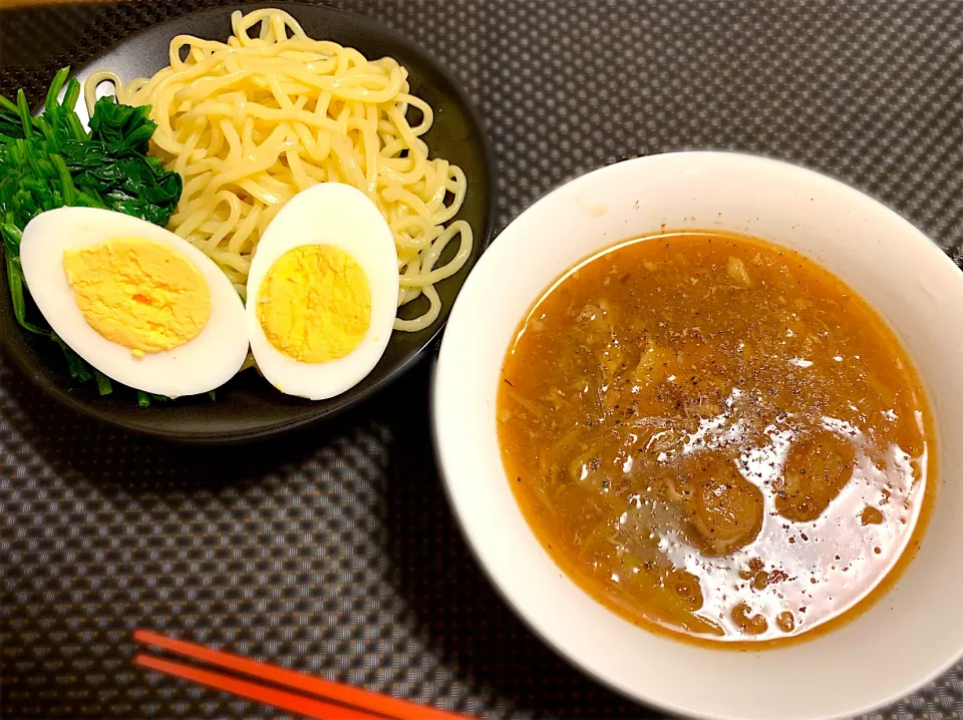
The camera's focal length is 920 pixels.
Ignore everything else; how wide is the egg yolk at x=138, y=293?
I'd estimate 23 millimeters.
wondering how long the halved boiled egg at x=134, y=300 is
I make the halved boiled egg at x=134, y=300 about 54 millimeters.
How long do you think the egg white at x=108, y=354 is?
It comes to about 54 millimeters.
